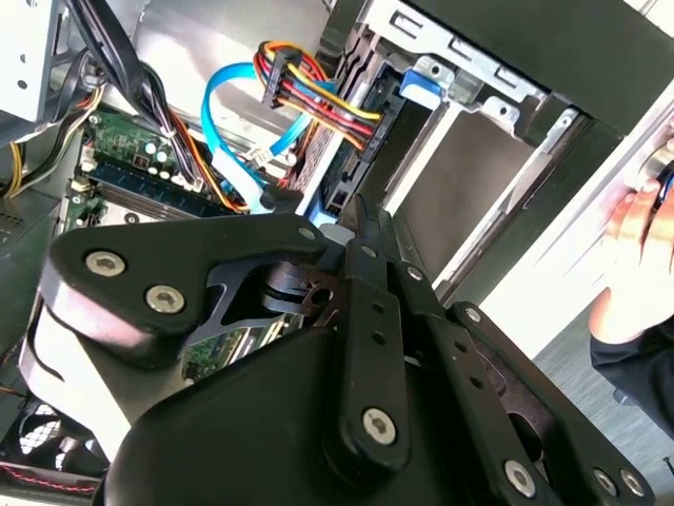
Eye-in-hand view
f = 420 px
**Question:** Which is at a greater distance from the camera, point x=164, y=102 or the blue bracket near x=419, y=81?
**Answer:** point x=164, y=102

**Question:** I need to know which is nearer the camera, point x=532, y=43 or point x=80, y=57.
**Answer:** point x=532, y=43

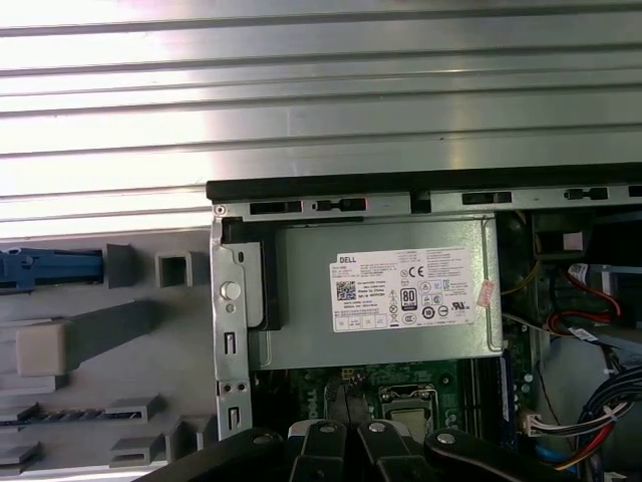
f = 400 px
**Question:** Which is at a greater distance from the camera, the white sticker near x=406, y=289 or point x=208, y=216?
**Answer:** point x=208, y=216

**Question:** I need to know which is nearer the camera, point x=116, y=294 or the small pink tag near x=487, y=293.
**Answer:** the small pink tag near x=487, y=293

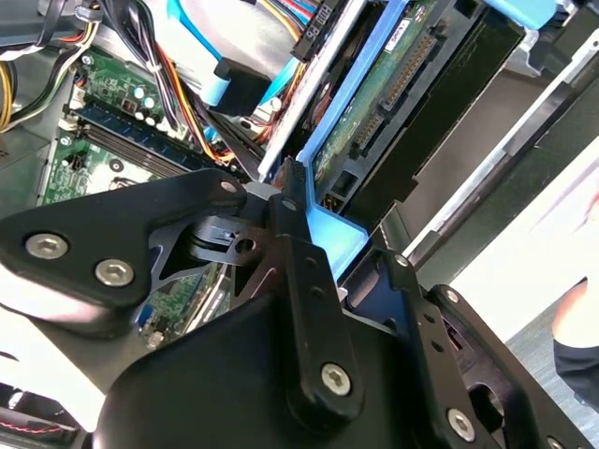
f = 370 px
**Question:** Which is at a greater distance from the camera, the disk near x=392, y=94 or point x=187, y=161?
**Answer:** point x=187, y=161

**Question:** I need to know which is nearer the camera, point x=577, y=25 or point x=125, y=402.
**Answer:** point x=125, y=402

